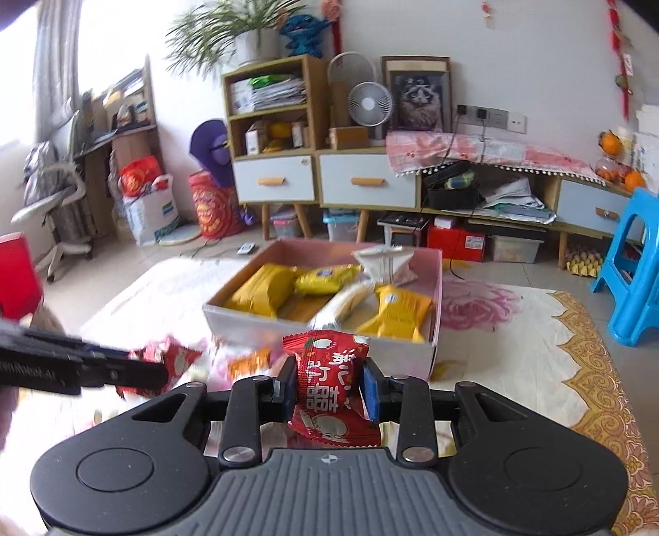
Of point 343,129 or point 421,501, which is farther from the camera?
point 343,129

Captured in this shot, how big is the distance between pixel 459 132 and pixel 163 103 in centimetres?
168.0

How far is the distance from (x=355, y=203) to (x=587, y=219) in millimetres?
935

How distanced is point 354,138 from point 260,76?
50.3 cm

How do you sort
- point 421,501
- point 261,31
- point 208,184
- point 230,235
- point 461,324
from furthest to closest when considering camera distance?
point 230,235 → point 208,184 → point 261,31 → point 461,324 → point 421,501

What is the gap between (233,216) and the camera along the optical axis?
58.60 inches

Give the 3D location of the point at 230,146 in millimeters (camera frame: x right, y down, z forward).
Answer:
(-441, -631, 1182)

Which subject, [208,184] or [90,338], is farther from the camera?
[208,184]

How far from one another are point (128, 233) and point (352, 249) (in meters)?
1.876

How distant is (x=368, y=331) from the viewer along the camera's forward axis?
28.7cm

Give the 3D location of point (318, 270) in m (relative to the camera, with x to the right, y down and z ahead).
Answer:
(-0.017, -0.029, 0.424)

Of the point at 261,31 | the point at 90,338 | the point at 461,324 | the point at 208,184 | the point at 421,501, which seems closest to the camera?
the point at 421,501

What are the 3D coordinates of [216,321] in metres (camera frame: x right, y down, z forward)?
(-0.129, 0.033, 0.329)

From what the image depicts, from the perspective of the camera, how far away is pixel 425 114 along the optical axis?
1090 mm

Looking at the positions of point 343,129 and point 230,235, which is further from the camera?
point 230,235

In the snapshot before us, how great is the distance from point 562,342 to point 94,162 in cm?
263.0

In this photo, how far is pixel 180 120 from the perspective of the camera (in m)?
1.450

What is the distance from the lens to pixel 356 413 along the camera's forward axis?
0.118 metres

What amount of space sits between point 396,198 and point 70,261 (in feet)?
7.273

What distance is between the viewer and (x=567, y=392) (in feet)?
0.746

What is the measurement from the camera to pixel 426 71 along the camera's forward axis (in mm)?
979

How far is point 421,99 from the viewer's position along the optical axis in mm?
1058

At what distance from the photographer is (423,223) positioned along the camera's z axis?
111.6 centimetres
